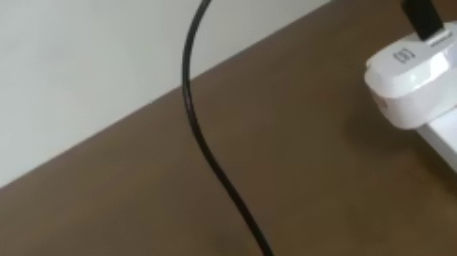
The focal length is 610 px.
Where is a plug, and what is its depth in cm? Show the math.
Pixel: (424, 76)
Edge pixels: (414, 36), (451, 105)
Size in pixels = √((451 - 414)² + (105 - 36)²) = 78 px
Physical size ≈ 4.8 cm
Distance from the camera = focal length · physical size / size in pixels = 610 · 4.8 / 78 = 37.5 cm
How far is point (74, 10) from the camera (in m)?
0.588
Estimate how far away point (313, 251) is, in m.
0.357
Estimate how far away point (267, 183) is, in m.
0.432
